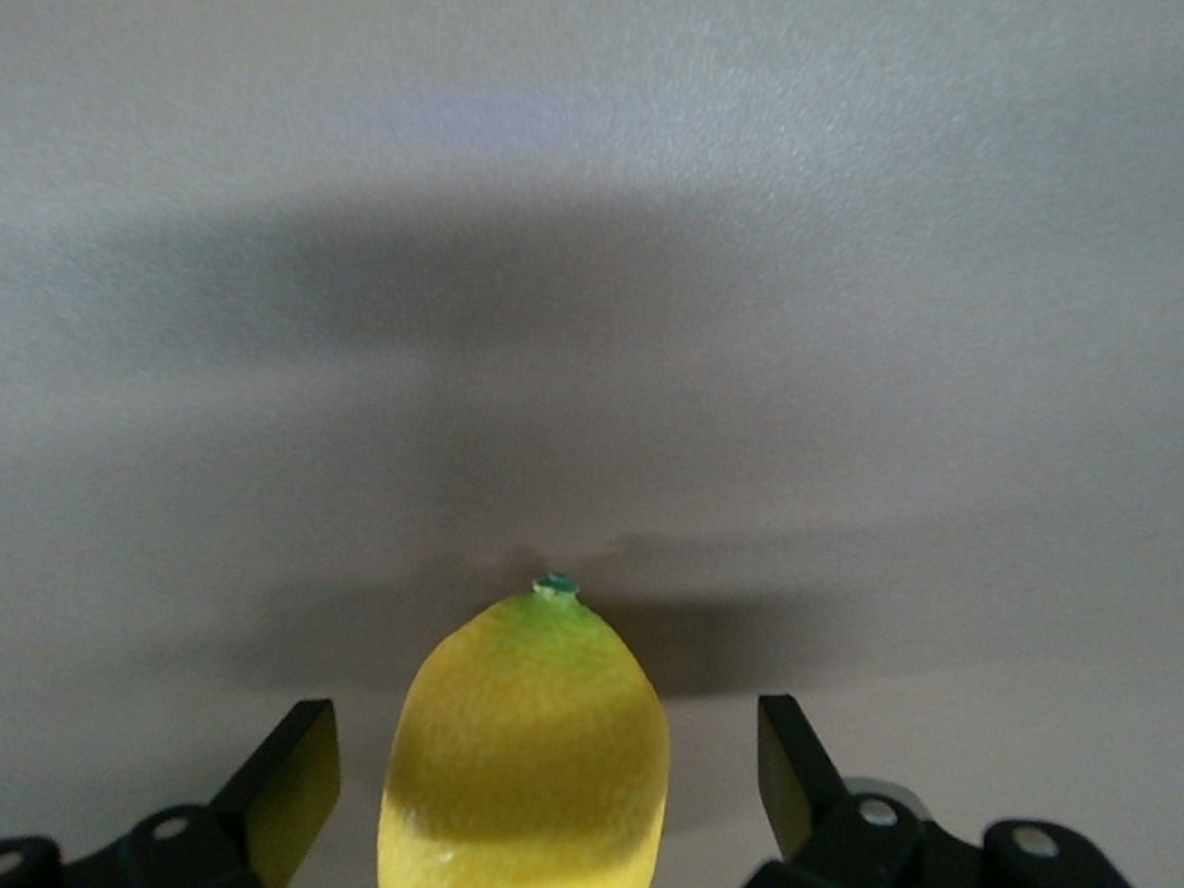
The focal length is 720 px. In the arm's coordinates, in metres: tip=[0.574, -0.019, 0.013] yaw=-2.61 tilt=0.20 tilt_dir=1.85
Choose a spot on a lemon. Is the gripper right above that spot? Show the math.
Lemon: pixel (524, 755)
Spot straight below the gripper: (549, 707)
Error right in the picture ≈ -0.001 m
Error up in the picture ≈ 0.012 m, ignoring height (the point only appears below the landing spot because of the viewpoint)
Picture right, in the arm's axes = (cos(yaw), sin(yaw)) = (cos(-2.61), sin(-2.61)) = (-0.862, -0.507)
Picture up, in the arm's axes = (-sin(yaw), cos(yaw)) = (0.507, -0.862)
Move = error right × picture right + error up × picture up = -0.001 × (-0.862, -0.507) + 0.012 × (0.507, -0.862) = (0.007, -0.010) m
Target = tip + move = (0.574, -0.019) + (0.007, -0.010) = (0.581, -0.029) m
Distance to move = √(0.007² + (-0.010)²) = 0.012 m
Lined up (within 0.02 m)? 0.012 < 0.02, so yes
